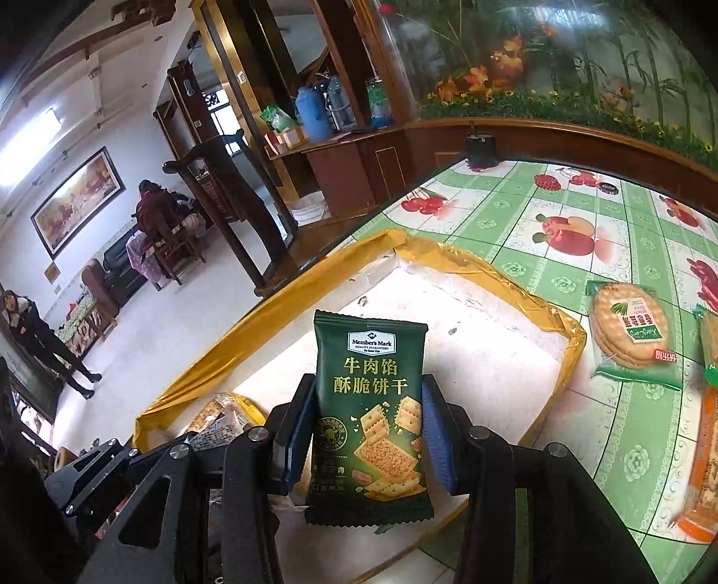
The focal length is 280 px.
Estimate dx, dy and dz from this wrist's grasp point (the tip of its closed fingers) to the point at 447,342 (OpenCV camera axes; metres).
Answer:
(0.055, -0.013, 0.057)

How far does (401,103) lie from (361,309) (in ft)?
4.179

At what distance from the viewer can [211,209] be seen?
0.669 meters

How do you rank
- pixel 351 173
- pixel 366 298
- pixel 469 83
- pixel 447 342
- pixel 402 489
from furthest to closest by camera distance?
pixel 351 173 → pixel 469 83 → pixel 366 298 → pixel 447 342 → pixel 402 489

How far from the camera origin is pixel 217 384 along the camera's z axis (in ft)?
0.661

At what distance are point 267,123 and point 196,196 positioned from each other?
4.190 ft

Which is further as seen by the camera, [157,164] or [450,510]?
[157,164]

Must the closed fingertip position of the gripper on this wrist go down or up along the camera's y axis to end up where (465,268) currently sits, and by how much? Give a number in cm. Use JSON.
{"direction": "up", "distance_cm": 6.6}

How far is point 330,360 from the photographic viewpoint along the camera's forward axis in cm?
11.2

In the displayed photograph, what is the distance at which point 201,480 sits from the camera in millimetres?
61

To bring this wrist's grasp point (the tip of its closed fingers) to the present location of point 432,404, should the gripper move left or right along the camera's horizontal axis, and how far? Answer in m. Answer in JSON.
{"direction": "right", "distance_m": 0.023}

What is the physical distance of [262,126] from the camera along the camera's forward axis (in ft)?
4.974

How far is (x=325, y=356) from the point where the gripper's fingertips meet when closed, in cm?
3.0

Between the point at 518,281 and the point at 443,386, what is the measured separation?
116mm

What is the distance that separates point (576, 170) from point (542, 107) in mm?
735

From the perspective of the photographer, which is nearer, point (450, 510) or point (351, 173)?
point (450, 510)

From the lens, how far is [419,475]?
0.301ft

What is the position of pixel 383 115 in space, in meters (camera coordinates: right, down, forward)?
(0.083, -0.964, 1.131)

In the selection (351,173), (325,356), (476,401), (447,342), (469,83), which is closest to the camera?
(325,356)

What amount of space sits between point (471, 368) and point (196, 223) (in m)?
3.199

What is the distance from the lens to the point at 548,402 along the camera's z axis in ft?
0.340

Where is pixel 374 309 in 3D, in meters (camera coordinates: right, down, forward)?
(0.007, 0.000, 0.229)

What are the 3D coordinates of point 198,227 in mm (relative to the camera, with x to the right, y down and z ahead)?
(-1901, -928, 2614)

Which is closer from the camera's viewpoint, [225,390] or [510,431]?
[510,431]

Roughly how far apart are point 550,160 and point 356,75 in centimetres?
120.1

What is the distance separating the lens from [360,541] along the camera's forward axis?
0.354 feet

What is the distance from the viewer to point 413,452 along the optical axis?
0.313 ft
